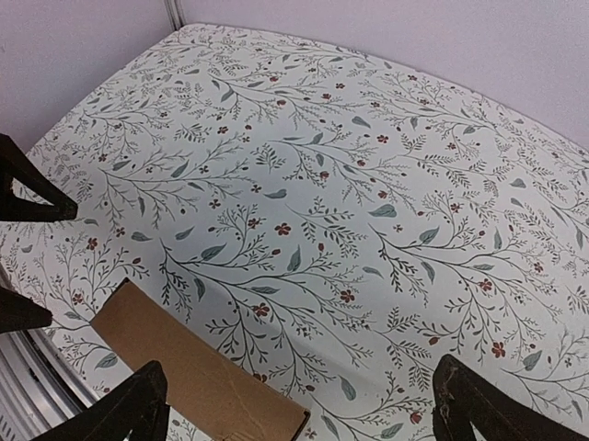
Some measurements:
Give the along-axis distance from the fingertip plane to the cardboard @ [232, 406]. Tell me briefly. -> Roughly 49 mm.
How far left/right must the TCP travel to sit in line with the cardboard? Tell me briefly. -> 43 mm to the left, approximately.
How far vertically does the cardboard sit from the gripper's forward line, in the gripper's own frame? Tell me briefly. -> Looks like 101 mm down.
